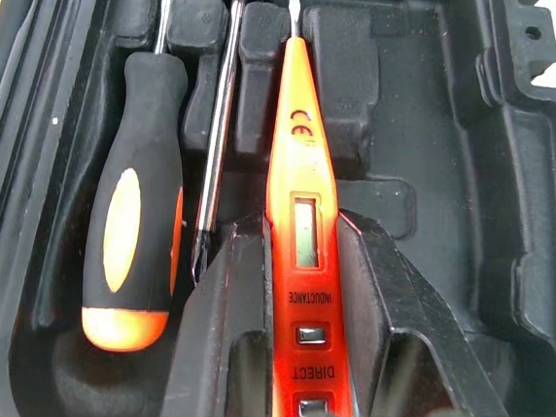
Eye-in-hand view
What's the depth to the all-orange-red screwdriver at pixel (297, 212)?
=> about 8.9 centimeters
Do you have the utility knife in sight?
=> no
